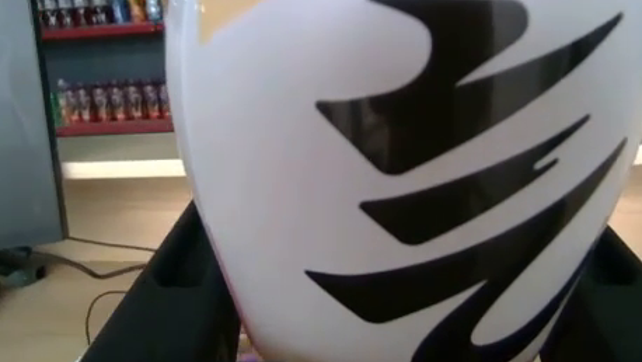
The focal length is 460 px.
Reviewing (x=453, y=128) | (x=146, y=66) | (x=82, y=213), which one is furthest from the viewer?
(x=146, y=66)

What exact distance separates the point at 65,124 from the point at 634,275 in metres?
2.112

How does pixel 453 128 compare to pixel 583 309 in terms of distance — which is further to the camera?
pixel 583 309

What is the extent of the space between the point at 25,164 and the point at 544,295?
53.6 cm

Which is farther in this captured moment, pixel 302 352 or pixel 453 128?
pixel 302 352

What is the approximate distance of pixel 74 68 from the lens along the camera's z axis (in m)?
1.983

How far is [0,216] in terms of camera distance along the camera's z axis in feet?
1.600

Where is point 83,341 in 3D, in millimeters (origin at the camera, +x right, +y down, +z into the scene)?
(-249, 169, 499)

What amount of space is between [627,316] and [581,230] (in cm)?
2.1

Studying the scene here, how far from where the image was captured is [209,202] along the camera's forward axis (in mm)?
67

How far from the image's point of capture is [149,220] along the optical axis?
0.614 metres

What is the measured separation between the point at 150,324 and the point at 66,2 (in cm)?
204.4

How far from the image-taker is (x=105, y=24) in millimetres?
1789

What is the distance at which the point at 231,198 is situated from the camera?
6.3 centimetres

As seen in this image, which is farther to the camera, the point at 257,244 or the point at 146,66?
the point at 146,66

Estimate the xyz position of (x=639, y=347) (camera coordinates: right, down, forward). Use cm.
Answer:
(4.7, 2.5, 6.6)

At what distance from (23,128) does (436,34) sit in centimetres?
53.9

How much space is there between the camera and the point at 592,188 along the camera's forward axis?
5.9 cm

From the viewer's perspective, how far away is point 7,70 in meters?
0.478

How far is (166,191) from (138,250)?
101 mm

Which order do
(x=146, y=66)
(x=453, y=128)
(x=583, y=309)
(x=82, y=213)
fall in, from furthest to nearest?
(x=146, y=66) > (x=82, y=213) > (x=583, y=309) > (x=453, y=128)

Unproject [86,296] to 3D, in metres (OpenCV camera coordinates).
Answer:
(-0.286, 0.141, 0.578)

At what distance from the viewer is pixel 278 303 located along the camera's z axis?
0.071 m
